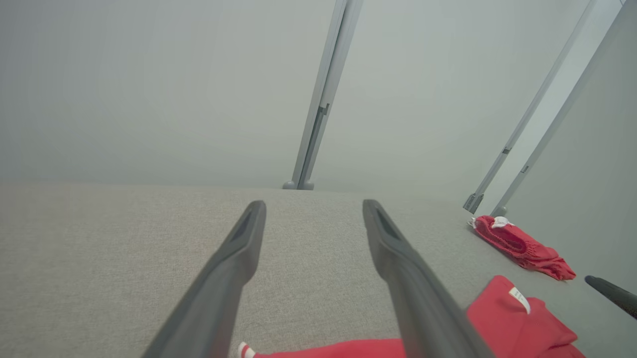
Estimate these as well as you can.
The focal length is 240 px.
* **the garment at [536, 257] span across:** 5.6 cm
